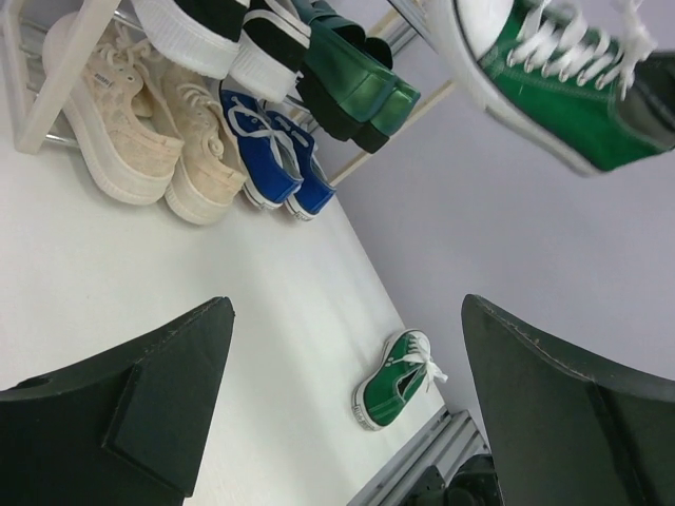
1. Farther one, the spot at pixel <220, 269> or the spot at pixel <137, 267>?
the spot at pixel <220, 269>
2. Estimate the distance between the camera and the spot at pixel <371, 327>.
about 73.9 centimetres
3. Tell me if the spot at pixel <493, 51> is farther away than the spot at pixel <627, 328>. Answer yes or no.
no
4. Quick one: depth of the spot at pixel <353, 268>?
about 79.9 centimetres
5. From the camera's point of view, is the spot at pixel <425, 382> more than 190 centimetres away? Answer yes or no.
no
